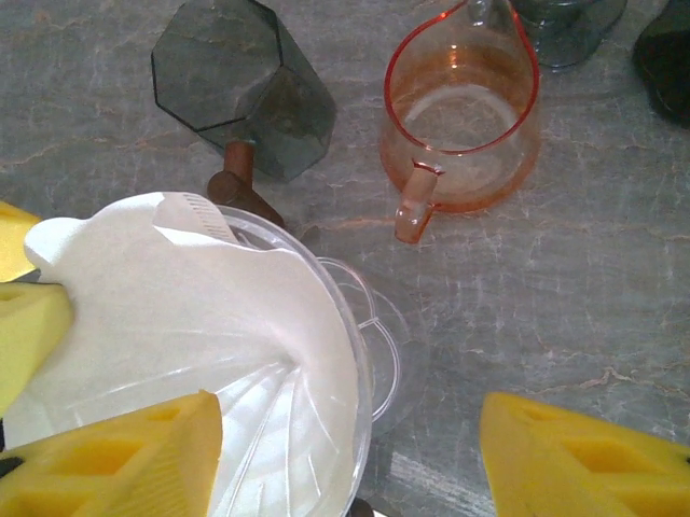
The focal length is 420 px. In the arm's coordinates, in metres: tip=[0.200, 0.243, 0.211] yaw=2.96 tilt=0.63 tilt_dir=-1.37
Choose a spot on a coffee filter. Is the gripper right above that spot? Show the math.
Coffee filter: pixel (195, 312)
Where the gripper would land: (368, 397)
Offset right in the image ≈ -0.049 m
Offset up in the image ≈ 0.023 m
Image right, in the arm's axes = (cos(yaw), sin(yaw)) = (cos(2.96), sin(2.96)) = (-0.984, 0.181)
Image up, in the arm's axes = (-sin(yaw), cos(yaw)) = (-0.181, -0.984)
Move = offset right * image right + offset up * image up = -0.049 * (-0.984, 0.181) + 0.023 * (-0.181, -0.984) = (0.044, -0.032) m
New position = tip + move = (0.200, 0.243) + (0.044, -0.032) = (0.244, 0.211) m
Length of the move = sqrt(0.044^2 + (-0.032)^2) = 0.054 m
Lined up (within 0.02 m)? 0.054 >= 0.02, so no
